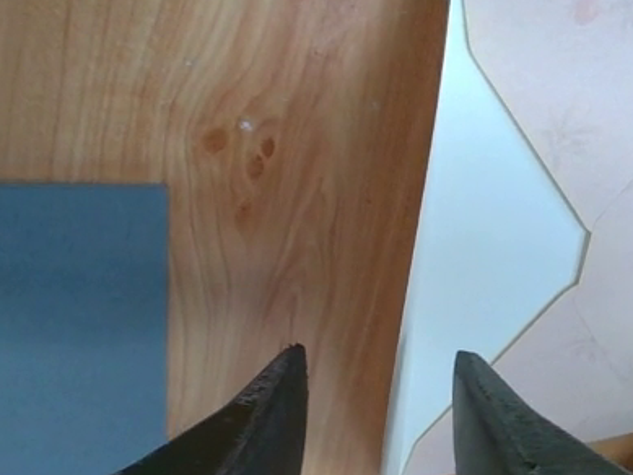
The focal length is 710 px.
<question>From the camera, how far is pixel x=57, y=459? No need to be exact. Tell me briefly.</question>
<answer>Around 187 millimetres.</answer>
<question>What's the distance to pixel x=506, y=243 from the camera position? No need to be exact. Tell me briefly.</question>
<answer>About 186 millimetres from the camera.</answer>
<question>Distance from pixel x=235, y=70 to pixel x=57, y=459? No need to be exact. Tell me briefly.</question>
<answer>Estimated: 112 millimetres.</answer>
